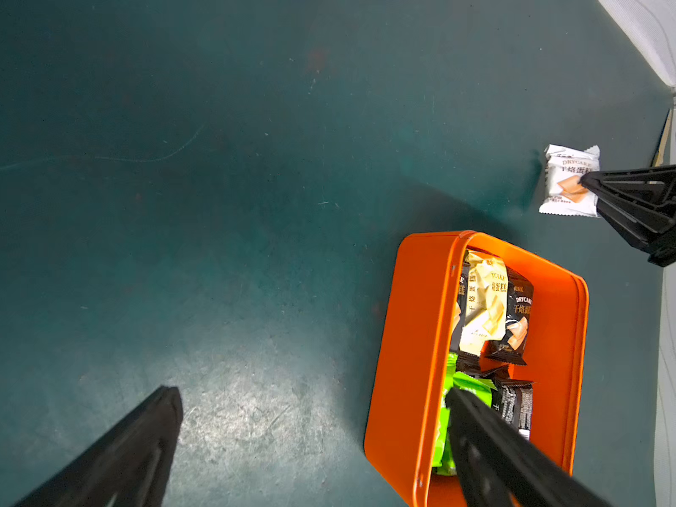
Query: Distance of the box at (418, 329) from camera < 15 inches? Return a boolean.
Result: true
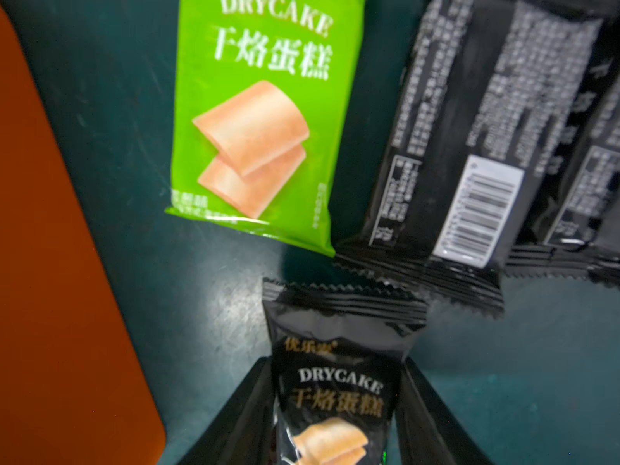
Query: Distance of the black packet at (339, 385) from camera < 1.4 inches? Return a boolean.
Result: false
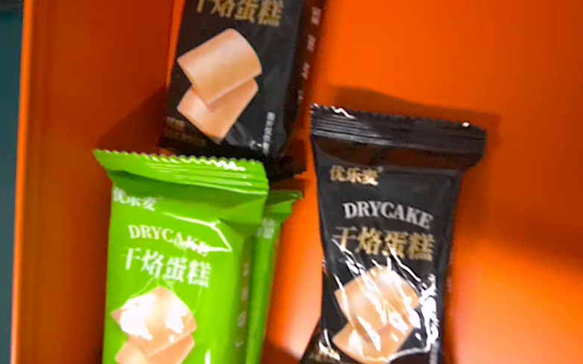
Query: Distance of the black cookie at (384, 258) from camera < 3 inches? Return a boolean.
Result: false
